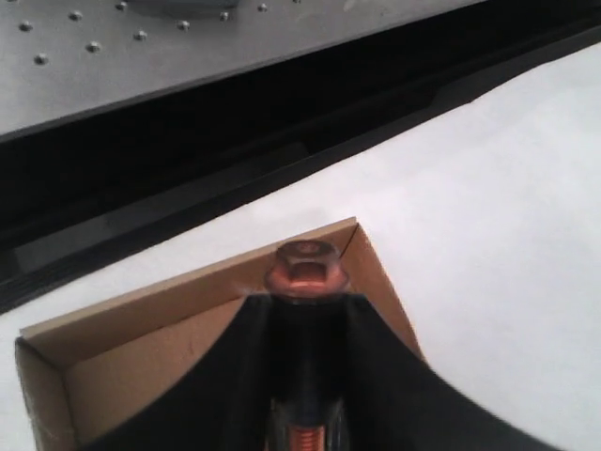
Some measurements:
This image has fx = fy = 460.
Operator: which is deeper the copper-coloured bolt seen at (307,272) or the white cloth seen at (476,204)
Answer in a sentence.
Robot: Measured from the camera, the farther of the copper-coloured bolt seen at (307,272) and the white cloth seen at (476,204) is the white cloth.
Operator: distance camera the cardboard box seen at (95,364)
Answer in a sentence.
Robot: From the viewpoint of this photo, the cardboard box seen at (95,364) is 21.8 cm away.
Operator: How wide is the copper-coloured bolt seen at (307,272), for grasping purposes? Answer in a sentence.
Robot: A gripper closing on the copper-coloured bolt seen at (307,272) needs an opening of about 1.7 cm.
